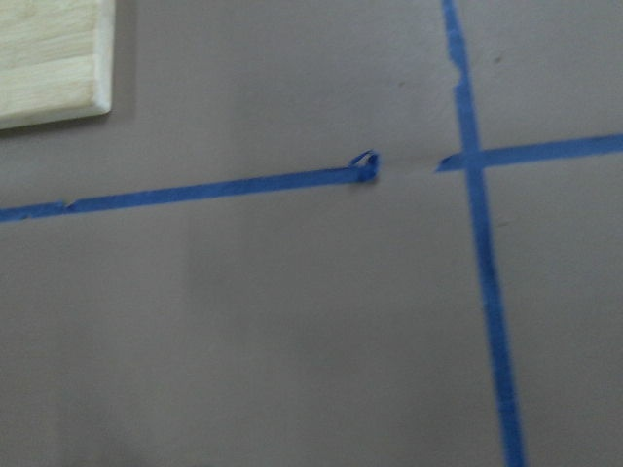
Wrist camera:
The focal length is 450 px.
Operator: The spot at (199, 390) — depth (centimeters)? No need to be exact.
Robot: The spot at (199, 390) lies at roughly 26 centimeters from the camera.
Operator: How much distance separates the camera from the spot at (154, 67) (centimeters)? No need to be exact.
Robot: The camera is separated from the spot at (154, 67) by 30 centimeters.
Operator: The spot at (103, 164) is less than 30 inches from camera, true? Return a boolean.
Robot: True
